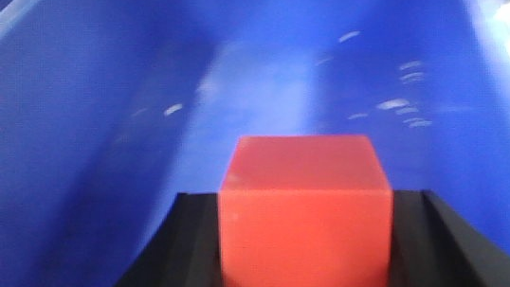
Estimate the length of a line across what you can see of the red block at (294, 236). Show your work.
Physical size ≈ 3.5 cm
Endpoints: (219, 236), (391, 236)
Size in the image = 391 − 219 = 172 px
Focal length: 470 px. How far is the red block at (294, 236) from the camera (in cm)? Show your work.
Depth = focal length × physical size / size in the image = 470 × 3.5 / 172 = 9.6 cm
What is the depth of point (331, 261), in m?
0.10
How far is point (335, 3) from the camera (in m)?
0.53
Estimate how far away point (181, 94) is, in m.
0.51
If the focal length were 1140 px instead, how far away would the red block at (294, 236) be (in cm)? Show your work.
Depth = focal length × physical size / size in the image = 1140 × 3.5 / 172 = 23.2 cm
